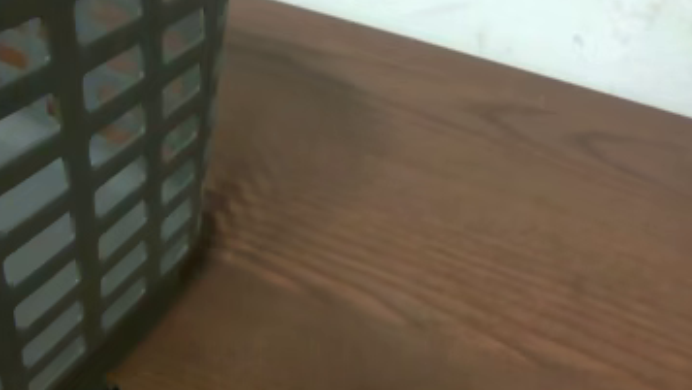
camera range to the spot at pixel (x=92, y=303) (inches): 10.5
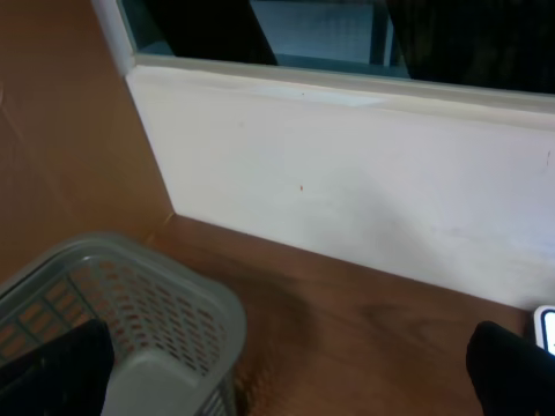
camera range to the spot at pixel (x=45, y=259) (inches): 18.7
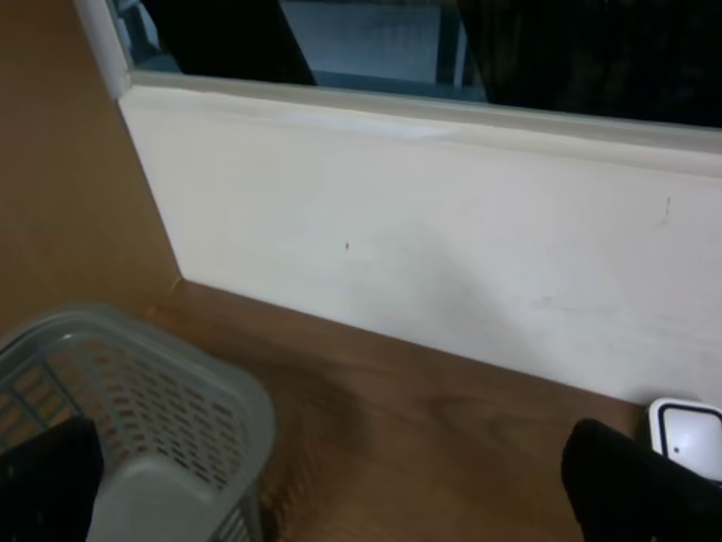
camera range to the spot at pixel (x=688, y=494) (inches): 2.6
